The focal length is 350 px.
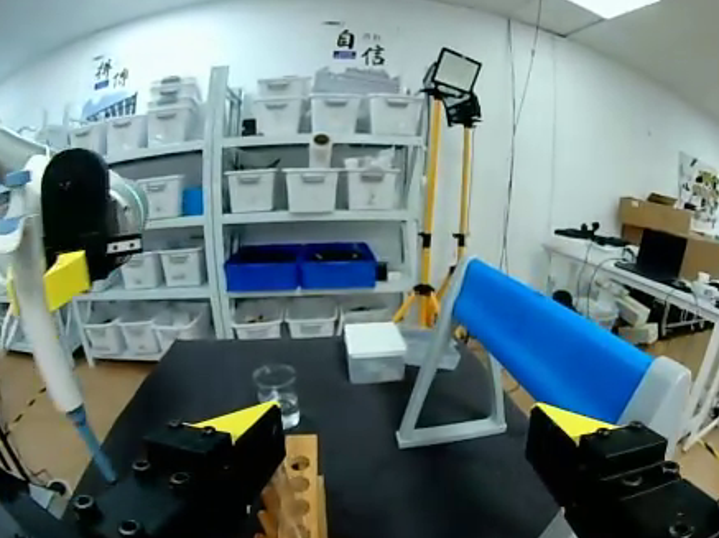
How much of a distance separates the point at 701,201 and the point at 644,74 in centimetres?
180.4

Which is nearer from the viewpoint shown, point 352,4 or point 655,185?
point 352,4

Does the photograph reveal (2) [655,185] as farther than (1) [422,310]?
Yes

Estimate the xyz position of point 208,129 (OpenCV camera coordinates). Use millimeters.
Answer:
(-852, -765, 1677)

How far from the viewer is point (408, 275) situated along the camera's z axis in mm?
2302

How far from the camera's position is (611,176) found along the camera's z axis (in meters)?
2.527

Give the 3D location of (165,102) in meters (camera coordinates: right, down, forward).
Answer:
(-1.187, -0.984, 1.663)

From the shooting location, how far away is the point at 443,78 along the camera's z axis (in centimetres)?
153.4

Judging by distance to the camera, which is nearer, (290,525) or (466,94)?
(290,525)

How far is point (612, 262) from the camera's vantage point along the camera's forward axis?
1.672 meters

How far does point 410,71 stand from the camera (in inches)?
86.51

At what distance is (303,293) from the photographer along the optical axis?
1.900m

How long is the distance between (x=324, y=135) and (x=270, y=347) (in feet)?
3.928

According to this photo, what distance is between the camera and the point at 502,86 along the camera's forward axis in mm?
2267

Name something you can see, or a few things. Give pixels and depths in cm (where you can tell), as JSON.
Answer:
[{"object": "white box", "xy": [372, 351], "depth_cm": 59.7}, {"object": "pipette", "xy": [48, 321]}, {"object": "glass beaker", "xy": [273, 389]}]

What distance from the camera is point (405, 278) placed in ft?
6.891

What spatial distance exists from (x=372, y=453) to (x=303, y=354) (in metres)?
0.330

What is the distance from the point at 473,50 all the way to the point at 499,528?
111.64 inches
